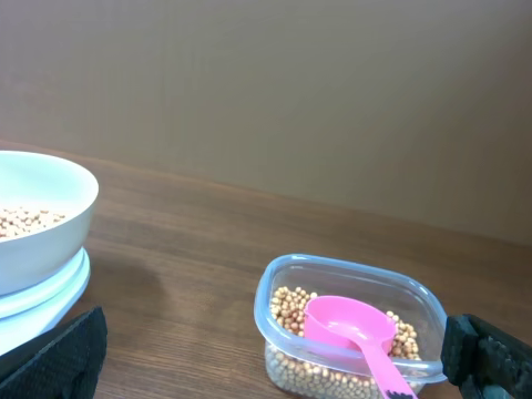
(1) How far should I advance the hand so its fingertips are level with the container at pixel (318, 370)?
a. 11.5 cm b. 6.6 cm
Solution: a
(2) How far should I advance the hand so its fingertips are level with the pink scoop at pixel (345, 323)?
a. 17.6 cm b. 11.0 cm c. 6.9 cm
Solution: a
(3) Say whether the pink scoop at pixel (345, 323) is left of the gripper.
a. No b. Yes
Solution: a
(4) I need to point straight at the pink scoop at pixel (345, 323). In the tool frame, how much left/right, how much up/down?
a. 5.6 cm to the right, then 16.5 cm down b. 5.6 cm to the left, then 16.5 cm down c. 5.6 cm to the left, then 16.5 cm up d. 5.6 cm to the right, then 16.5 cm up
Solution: a
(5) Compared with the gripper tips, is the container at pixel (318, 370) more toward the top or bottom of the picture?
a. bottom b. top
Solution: a
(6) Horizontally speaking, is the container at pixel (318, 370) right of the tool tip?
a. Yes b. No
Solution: a
